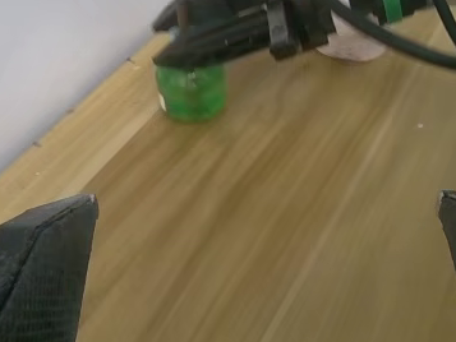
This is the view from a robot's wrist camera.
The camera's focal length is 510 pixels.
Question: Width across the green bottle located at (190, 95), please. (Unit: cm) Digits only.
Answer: 4

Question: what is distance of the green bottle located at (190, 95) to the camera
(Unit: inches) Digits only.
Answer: 12

